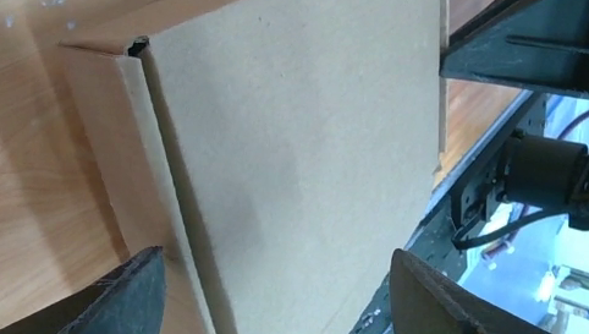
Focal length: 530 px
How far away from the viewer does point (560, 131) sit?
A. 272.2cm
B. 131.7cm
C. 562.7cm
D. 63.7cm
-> D.
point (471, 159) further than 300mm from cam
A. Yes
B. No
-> A.
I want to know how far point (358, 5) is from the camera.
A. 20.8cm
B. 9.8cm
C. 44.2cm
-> A.
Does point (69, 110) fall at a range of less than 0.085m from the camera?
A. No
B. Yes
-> A.
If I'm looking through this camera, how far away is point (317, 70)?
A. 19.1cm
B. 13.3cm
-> A.
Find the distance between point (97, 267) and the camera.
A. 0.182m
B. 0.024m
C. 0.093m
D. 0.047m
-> A.
